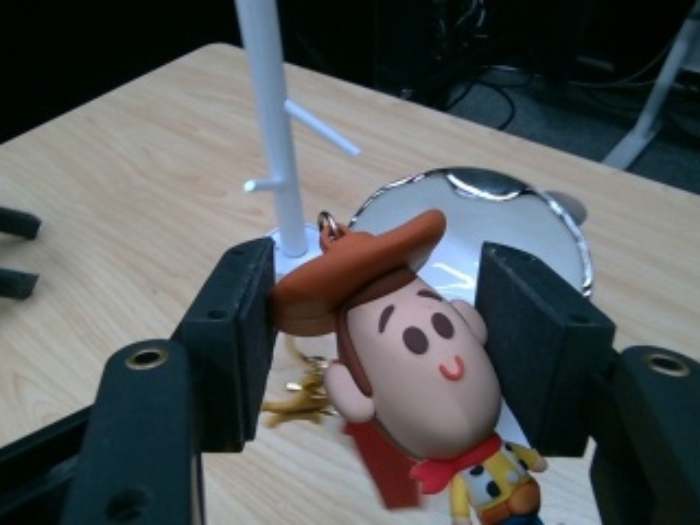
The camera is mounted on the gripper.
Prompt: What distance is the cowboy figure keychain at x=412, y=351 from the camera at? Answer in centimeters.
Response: Roughly 9 cm.

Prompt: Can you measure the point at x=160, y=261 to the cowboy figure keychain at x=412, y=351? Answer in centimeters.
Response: Roughly 35 cm.

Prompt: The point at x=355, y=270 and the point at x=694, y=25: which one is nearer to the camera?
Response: The point at x=355, y=270.

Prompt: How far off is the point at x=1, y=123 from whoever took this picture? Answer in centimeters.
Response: Roughly 87 cm.

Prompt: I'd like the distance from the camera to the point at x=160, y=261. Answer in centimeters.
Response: Roughly 39 cm.

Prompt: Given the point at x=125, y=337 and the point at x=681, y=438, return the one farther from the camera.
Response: The point at x=125, y=337.

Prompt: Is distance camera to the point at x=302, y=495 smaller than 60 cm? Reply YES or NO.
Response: YES.

